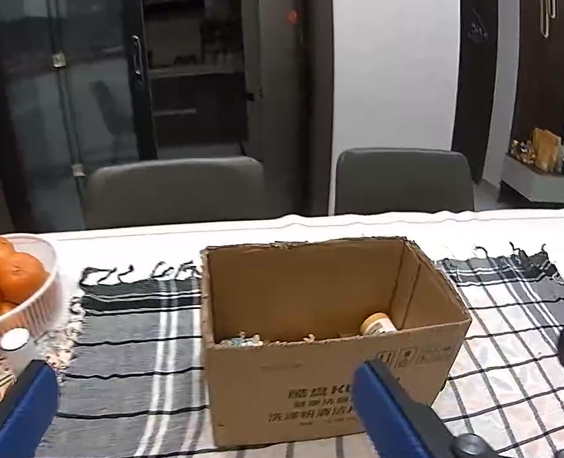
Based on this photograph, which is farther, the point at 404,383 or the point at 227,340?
the point at 227,340

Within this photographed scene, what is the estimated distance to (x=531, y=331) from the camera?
0.506 meters

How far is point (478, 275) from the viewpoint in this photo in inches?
24.91

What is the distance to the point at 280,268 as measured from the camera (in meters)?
0.421

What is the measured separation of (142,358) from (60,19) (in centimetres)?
145.5

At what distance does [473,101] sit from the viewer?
302.1 cm

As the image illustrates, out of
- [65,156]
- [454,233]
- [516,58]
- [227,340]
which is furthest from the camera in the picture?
[516,58]

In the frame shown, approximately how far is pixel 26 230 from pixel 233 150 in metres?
1.957

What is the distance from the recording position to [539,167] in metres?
2.359

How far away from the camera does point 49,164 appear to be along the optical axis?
4.986 ft

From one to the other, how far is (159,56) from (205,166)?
9.900 feet

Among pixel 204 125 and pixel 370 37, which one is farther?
pixel 204 125

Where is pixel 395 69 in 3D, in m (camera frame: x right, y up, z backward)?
(0.487, 0.647, -1.487)

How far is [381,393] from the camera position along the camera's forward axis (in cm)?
9.6

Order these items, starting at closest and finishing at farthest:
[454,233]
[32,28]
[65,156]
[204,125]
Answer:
[454,233]
[32,28]
[65,156]
[204,125]

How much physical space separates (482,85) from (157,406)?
3.376 meters

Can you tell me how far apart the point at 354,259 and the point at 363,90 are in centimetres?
125.6

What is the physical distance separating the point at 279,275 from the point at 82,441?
0.278 m

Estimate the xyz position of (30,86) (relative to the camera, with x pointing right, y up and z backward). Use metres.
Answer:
(-1.017, 0.629, -1.336)

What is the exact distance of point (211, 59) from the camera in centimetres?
334.1

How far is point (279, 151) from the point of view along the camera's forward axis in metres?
1.810

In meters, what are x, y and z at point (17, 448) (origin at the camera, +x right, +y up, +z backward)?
(-0.060, -0.052, -0.067)
